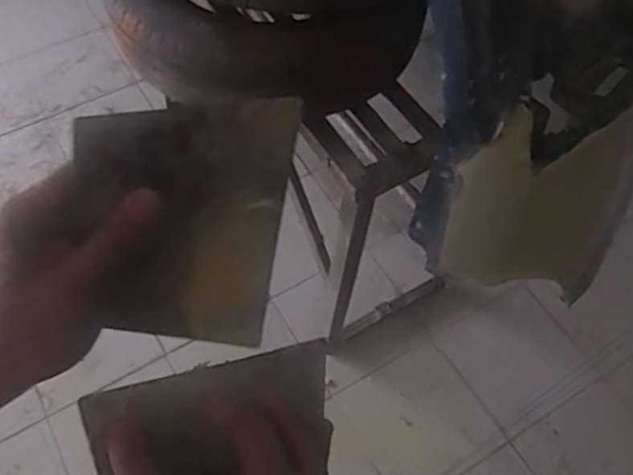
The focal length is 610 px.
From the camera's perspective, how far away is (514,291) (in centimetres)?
156.7

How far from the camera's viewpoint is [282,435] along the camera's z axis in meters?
0.28

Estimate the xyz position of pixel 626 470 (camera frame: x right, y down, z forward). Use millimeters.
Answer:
(703, 528, 1382)

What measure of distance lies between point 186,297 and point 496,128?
49.1 centimetres

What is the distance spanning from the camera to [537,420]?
1431 mm

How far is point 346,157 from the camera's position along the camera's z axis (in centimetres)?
98.1

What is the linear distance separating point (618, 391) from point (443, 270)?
92.8 centimetres

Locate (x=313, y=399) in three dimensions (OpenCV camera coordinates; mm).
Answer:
(-2, 89, 335)

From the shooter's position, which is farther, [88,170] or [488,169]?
[488,169]

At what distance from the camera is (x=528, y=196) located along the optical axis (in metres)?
0.82

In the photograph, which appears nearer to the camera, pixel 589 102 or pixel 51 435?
pixel 589 102

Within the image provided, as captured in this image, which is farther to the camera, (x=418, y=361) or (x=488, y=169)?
(x=418, y=361)

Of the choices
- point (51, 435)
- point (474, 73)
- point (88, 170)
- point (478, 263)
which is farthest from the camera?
point (51, 435)

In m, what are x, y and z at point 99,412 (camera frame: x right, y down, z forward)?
(-0.090, 0.072, 0.253)

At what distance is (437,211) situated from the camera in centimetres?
77.6

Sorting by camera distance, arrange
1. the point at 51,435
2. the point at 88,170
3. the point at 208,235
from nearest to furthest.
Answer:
the point at 88,170
the point at 208,235
the point at 51,435

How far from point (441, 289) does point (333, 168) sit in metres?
0.68

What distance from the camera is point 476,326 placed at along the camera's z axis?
1536 millimetres

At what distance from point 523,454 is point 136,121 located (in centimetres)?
135.8

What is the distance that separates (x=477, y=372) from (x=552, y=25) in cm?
92.0

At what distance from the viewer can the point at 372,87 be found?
41.07 inches

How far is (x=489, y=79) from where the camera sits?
697 mm

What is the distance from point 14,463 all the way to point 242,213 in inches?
52.12
